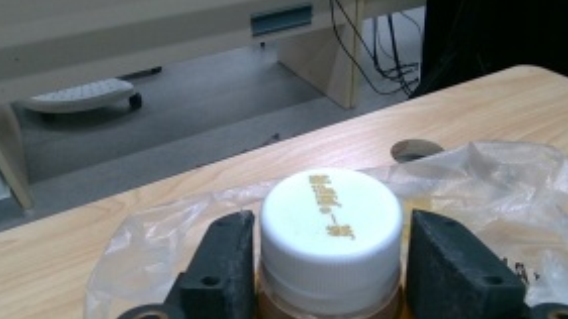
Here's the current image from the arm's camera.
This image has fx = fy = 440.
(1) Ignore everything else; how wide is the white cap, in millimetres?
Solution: approx. 25 mm
